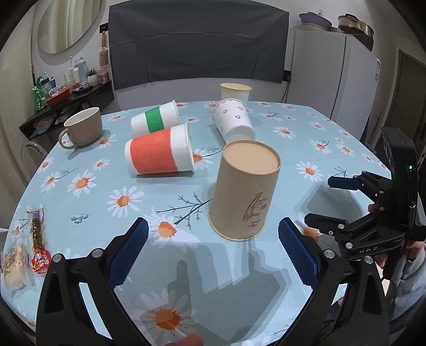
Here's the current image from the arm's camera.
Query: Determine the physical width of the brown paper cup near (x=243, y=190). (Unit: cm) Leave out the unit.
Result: 5
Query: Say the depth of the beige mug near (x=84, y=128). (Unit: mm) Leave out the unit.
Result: 262
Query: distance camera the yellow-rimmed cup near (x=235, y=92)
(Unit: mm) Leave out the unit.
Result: 319
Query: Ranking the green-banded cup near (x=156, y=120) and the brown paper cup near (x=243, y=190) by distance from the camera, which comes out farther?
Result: green-banded cup
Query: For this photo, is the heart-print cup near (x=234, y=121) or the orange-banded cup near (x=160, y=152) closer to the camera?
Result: orange-banded cup
